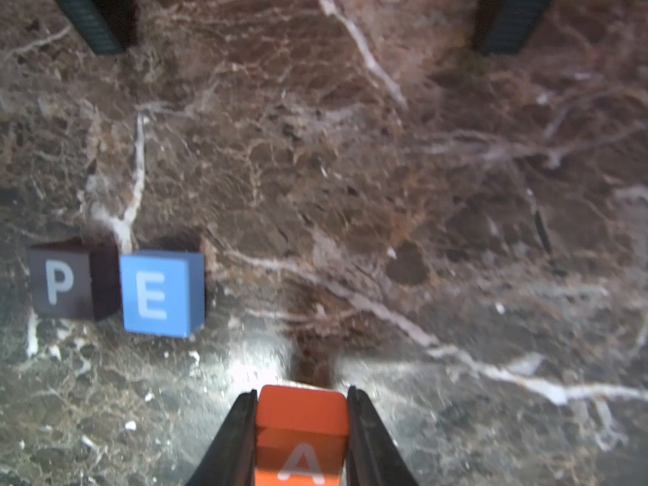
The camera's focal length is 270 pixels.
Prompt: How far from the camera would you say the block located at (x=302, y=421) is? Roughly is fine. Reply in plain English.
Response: The block located at (x=302, y=421) is at a depth of 82 millimeters.

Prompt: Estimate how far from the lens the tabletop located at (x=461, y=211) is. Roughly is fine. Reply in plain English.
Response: The depth of the tabletop located at (x=461, y=211) is 110 millimeters.

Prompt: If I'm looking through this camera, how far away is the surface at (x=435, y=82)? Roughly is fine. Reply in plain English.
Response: The distance from the camera to the surface at (x=435, y=82) is 104 millimeters.

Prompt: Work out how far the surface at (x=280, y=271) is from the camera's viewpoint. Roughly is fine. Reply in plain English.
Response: The distance between the lens and the surface at (x=280, y=271) is 116 millimeters.

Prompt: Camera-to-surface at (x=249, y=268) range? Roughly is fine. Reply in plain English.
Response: In camera coordinates, the surface at (x=249, y=268) has a depth of 117 millimeters.

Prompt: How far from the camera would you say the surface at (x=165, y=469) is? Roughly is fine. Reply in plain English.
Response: The surface at (x=165, y=469) lies at roughly 132 millimeters from the camera.

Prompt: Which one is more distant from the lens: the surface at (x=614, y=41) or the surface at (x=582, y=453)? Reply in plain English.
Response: Of the pair the surface at (x=614, y=41) and the surface at (x=582, y=453), the one farther out is the surface at (x=582, y=453).

